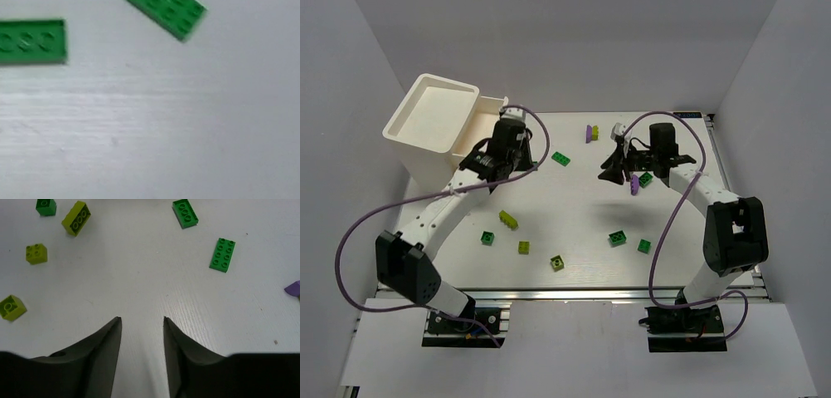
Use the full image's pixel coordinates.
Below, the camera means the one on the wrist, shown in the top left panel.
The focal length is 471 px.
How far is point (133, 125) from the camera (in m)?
0.38
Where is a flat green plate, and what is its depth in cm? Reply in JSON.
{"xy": [24, 41], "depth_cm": 36.5}
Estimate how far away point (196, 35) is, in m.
0.39
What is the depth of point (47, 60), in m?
0.36
